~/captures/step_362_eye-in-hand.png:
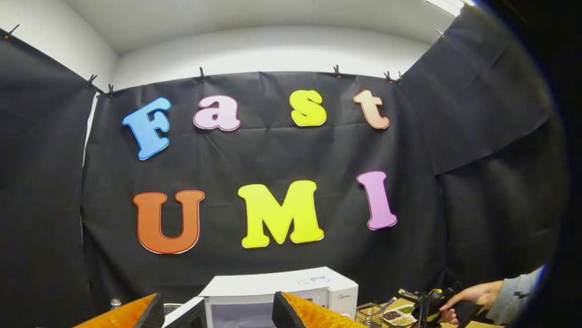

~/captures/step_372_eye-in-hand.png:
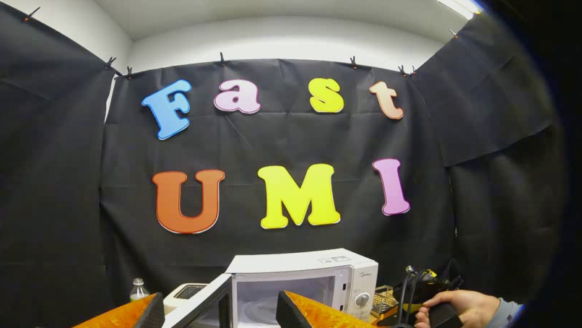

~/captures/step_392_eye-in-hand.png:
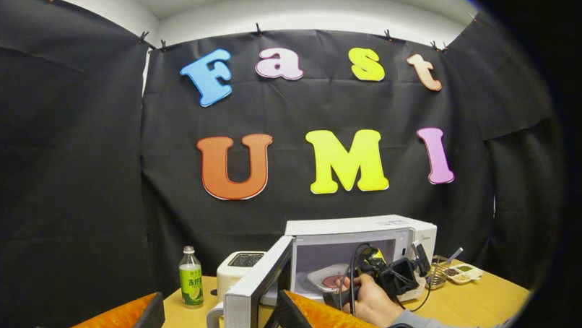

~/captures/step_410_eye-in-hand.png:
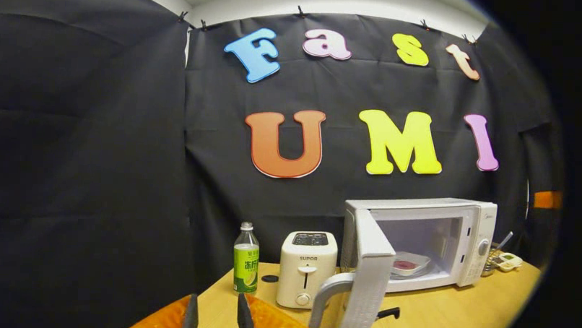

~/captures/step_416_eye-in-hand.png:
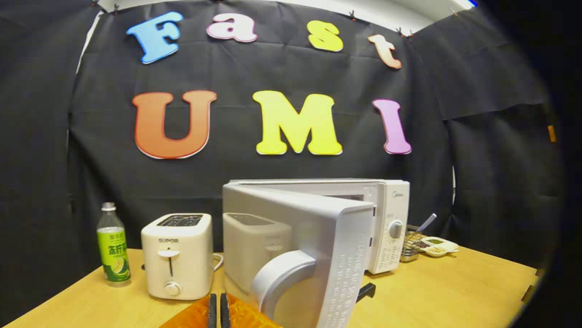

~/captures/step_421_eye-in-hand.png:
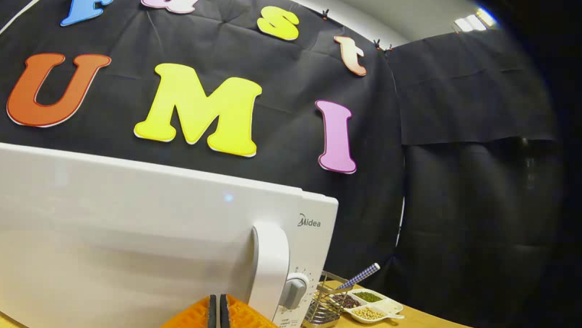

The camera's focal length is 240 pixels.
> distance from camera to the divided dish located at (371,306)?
roughly 0.409 metres
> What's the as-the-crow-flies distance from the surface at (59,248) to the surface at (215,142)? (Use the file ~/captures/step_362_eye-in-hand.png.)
roughly 0.891 metres
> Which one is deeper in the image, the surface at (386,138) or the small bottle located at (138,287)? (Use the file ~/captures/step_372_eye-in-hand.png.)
the surface at (386,138)
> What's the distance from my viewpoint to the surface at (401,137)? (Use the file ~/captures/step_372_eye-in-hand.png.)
roughly 1.190 metres
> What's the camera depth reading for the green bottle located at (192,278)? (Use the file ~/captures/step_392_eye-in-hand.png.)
roughly 0.481 metres
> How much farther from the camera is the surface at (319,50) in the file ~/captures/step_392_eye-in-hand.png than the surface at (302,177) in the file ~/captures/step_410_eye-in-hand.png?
0.203 metres
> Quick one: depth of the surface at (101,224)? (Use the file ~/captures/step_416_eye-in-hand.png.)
roughly 0.330 metres
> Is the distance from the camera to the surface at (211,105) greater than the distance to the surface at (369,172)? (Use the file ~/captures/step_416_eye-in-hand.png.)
no
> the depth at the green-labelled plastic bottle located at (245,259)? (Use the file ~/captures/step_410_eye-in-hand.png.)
roughly 0.476 metres
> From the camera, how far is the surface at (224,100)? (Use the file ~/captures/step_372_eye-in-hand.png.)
roughly 1.087 metres
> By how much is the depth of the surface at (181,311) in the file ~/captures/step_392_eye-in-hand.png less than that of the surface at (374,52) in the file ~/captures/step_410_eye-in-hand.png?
0.546 metres
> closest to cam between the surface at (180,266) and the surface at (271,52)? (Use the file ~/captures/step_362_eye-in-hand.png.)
the surface at (180,266)
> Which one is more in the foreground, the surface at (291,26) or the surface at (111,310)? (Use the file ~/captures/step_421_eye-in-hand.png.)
the surface at (111,310)
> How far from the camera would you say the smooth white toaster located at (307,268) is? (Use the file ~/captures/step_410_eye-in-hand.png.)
roughly 0.426 metres
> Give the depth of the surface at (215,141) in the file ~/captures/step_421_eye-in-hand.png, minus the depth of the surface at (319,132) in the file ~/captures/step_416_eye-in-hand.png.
-0.311 metres
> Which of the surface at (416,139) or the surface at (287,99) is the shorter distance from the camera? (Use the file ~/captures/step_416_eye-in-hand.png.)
the surface at (287,99)
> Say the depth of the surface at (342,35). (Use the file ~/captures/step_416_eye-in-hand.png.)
roughly 1.080 metres
